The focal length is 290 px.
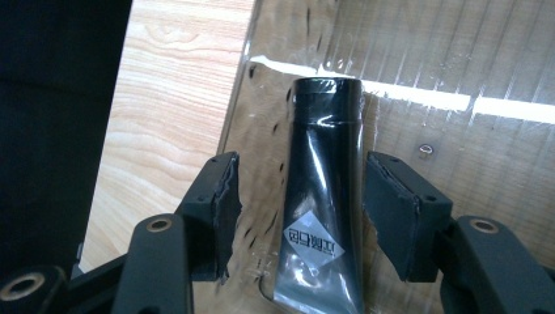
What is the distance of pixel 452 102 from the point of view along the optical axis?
0.146 meters

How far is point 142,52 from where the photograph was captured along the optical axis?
28.1 centimetres

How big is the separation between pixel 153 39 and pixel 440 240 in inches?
11.39

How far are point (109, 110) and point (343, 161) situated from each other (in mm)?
1122

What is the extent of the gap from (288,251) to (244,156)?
0.215 ft

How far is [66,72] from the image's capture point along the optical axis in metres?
0.906

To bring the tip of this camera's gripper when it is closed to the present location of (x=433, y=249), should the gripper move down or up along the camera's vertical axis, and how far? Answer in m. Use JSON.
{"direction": "down", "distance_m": 0.017}

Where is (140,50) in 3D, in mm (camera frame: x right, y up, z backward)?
(-136, 106, -282)

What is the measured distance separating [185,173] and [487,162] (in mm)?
214

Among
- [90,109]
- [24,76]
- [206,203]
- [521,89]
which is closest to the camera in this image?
[206,203]

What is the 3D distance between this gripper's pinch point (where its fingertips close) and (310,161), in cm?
3.7

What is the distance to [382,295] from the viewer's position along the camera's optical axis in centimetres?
16.3

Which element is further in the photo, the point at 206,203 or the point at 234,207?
the point at 234,207

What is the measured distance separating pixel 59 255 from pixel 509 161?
1.321 m

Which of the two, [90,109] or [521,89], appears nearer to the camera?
[521,89]

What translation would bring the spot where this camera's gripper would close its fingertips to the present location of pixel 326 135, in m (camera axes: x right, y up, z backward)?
(0.016, 0.017, -0.030)

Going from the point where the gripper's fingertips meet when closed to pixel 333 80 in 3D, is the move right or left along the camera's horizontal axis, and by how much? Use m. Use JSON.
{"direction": "right", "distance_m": 0.018}

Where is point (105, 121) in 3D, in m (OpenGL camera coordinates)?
(-0.631, 0.131, -1.041)

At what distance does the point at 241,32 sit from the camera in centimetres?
21.8

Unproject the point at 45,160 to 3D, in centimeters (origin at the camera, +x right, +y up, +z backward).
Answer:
(-75.6, -1.2, -92.0)

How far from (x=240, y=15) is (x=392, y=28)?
0.116 meters

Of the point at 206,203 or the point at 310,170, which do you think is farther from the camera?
the point at 310,170

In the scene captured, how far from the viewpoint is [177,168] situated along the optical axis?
254 millimetres

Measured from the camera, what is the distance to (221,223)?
0.243 ft

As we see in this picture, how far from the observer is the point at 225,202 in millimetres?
78

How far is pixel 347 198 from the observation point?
0.484 feet

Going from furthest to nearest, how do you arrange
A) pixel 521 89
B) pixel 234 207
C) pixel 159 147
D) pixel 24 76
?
pixel 24 76 → pixel 159 147 → pixel 521 89 → pixel 234 207
